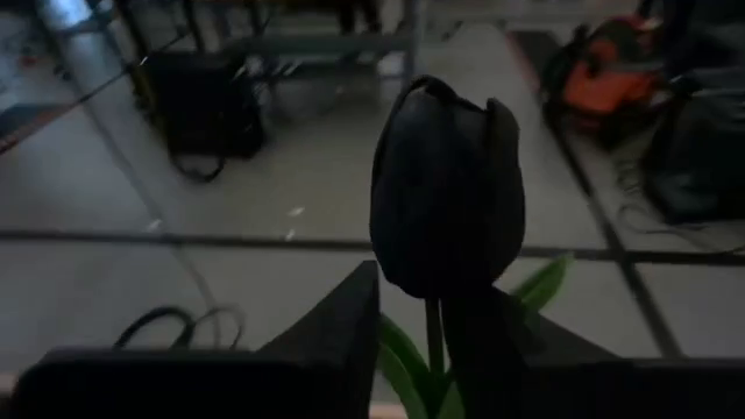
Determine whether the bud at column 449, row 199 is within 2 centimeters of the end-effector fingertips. nope
